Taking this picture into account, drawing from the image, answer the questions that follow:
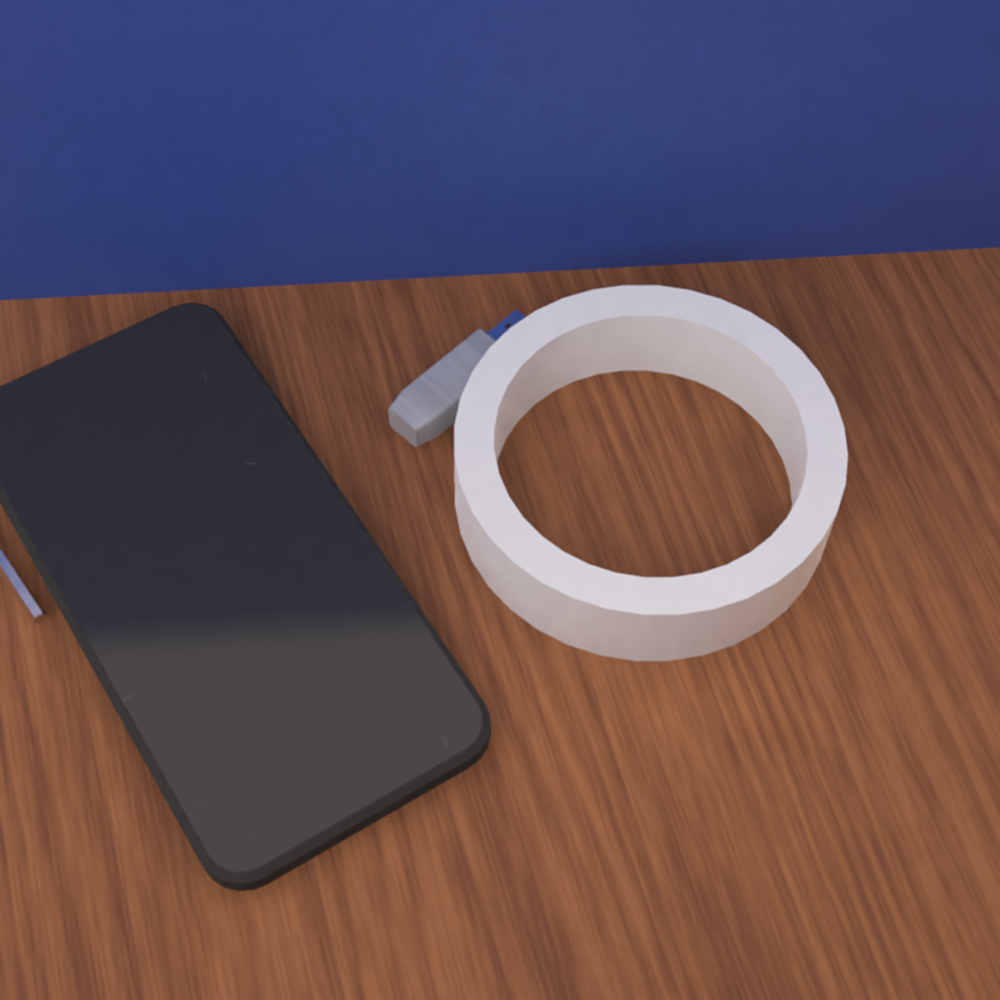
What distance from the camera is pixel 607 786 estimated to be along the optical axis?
1.305 ft

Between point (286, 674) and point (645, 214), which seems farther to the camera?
point (645, 214)

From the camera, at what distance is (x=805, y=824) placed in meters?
0.394

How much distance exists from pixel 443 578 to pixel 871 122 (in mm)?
157

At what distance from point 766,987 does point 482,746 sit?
3.21 inches

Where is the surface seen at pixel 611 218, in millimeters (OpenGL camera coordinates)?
(30, 75, -459)

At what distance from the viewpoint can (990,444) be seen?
44.8cm

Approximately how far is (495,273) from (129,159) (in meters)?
0.105

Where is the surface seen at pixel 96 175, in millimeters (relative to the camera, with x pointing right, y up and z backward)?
(-100, 81, -430)

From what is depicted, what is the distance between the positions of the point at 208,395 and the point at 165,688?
8.2 cm

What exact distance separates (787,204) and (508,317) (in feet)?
0.263

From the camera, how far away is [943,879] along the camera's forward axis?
0.387 meters

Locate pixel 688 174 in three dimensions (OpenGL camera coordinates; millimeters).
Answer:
(49, 84, -447)

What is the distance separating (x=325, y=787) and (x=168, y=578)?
0.067 metres

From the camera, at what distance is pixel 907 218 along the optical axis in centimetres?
46.9

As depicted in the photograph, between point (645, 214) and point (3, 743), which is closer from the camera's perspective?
point (3, 743)

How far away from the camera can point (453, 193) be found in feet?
1.462

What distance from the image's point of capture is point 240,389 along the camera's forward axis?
1.456 ft

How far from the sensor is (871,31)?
40.9 cm

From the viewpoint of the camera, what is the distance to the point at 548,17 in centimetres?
39.7
